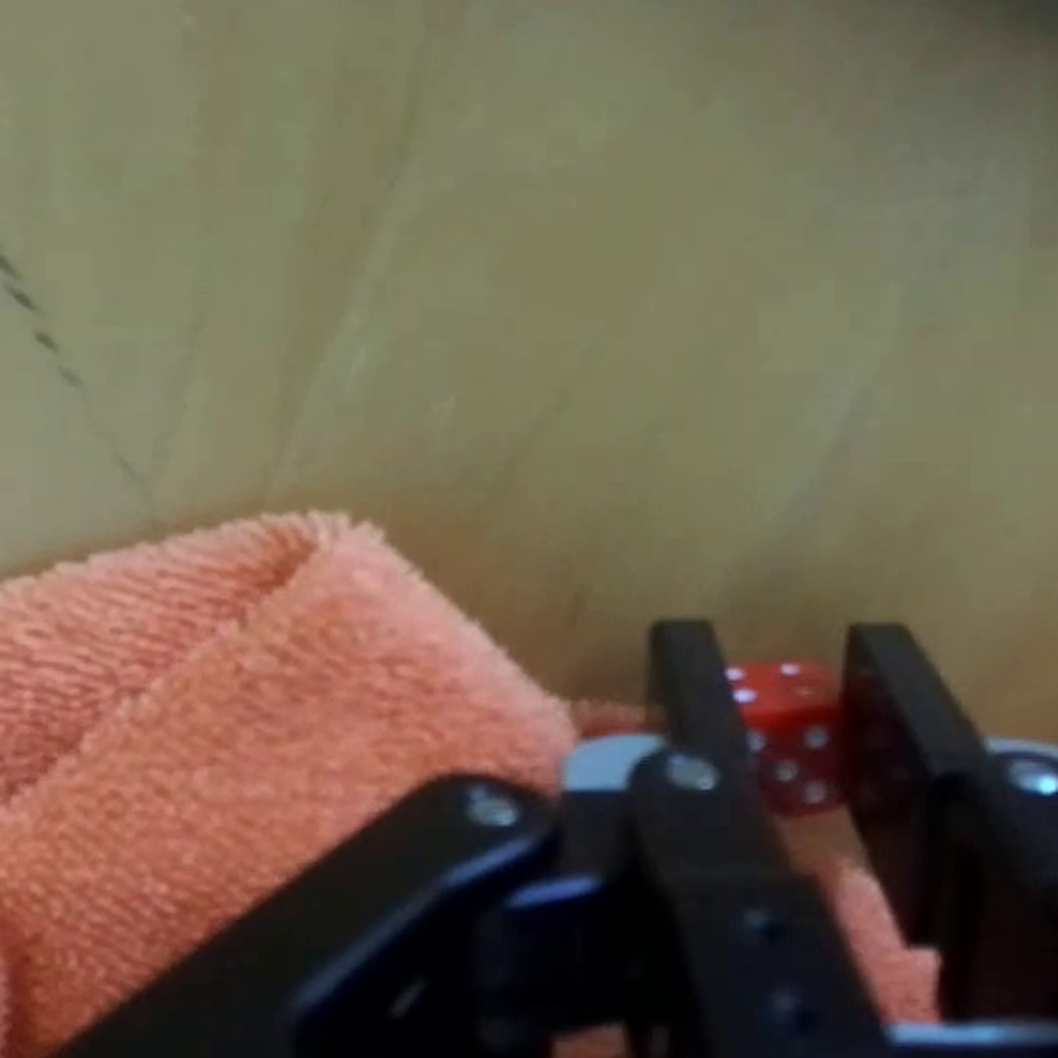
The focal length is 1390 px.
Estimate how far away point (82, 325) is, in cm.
16.2
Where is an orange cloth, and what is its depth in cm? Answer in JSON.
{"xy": [211, 742], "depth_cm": 16.1}
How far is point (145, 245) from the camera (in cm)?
16.0
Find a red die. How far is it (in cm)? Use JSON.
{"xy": [791, 742], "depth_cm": 16.5}
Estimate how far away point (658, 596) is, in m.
0.18
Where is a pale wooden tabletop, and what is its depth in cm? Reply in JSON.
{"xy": [440, 302], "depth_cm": 16.4}
